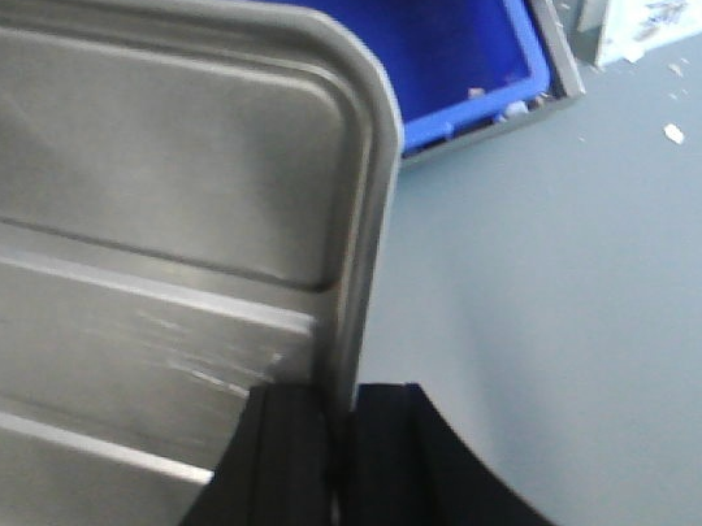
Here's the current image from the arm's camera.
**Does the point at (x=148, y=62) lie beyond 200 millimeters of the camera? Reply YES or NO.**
NO

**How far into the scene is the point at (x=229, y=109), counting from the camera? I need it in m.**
0.110 meters

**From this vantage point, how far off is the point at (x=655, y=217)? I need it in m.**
0.919 meters

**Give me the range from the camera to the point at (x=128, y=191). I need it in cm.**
11.8 centimeters

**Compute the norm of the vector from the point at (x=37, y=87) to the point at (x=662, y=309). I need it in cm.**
94.2 centimeters

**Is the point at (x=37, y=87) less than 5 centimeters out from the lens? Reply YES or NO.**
NO

